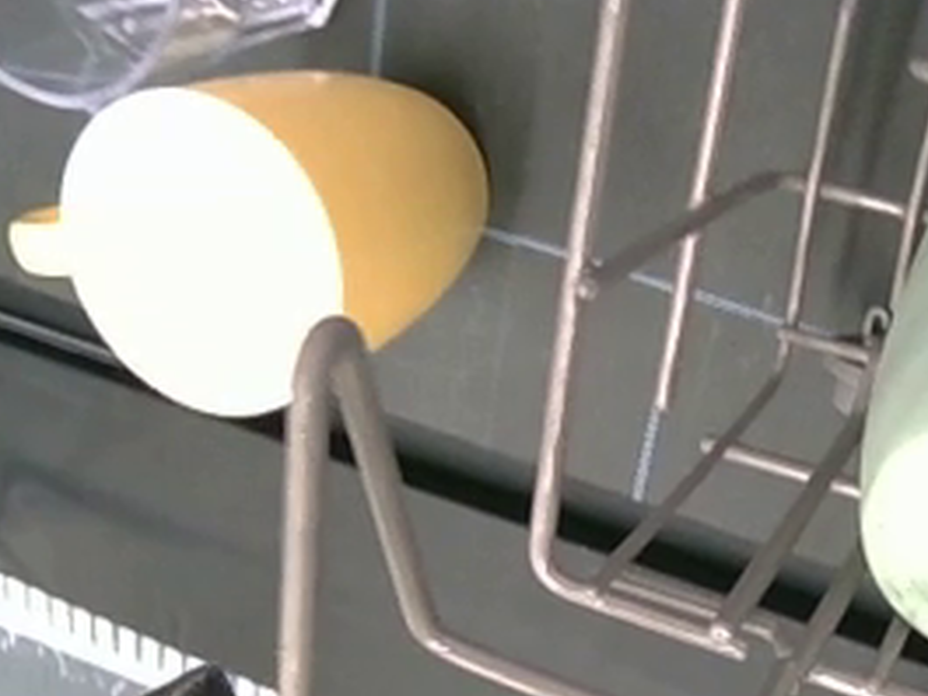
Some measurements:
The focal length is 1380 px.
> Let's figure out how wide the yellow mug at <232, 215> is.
Around 10.2 centimetres, I'd say.
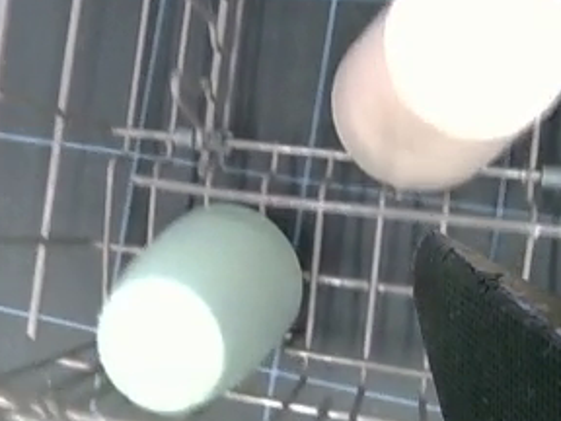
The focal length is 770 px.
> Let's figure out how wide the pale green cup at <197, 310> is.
Around 6.6 centimetres, I'd say.
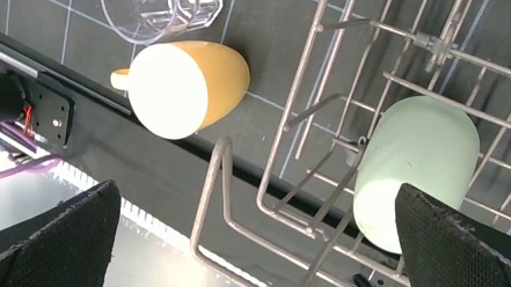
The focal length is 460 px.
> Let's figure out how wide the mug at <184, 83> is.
Around 10.4 centimetres, I'd say.
